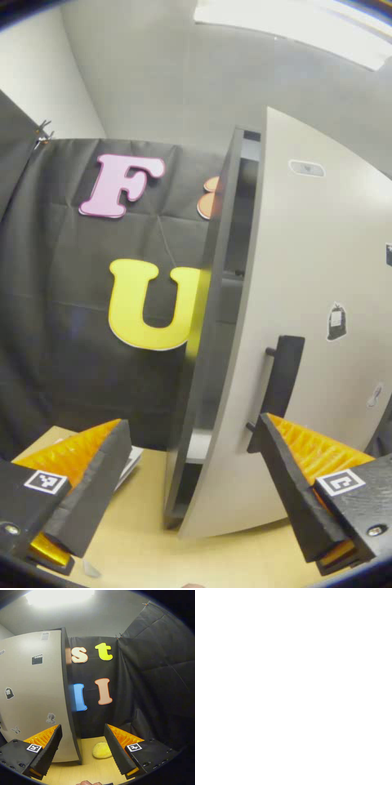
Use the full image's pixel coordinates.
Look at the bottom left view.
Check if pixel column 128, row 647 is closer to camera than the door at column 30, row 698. no
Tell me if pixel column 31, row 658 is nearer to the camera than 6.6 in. no
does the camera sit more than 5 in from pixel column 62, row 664 yes
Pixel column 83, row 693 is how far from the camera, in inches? About 32.8 in.
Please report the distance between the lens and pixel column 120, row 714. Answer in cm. I'd say 89.6 cm.
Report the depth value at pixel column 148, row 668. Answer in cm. Looks like 58.2 cm.
